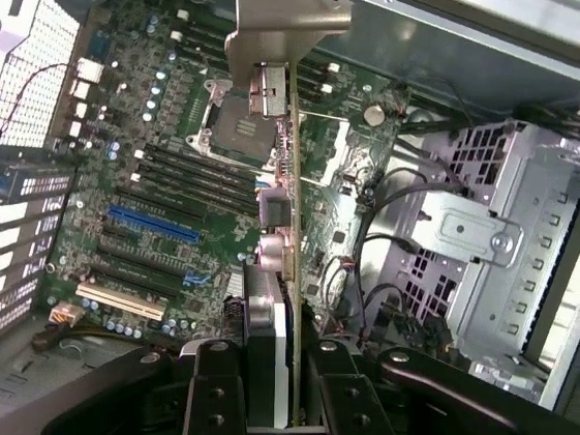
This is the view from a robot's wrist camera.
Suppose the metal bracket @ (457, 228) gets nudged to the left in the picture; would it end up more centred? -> yes
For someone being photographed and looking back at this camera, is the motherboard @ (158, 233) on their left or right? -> right
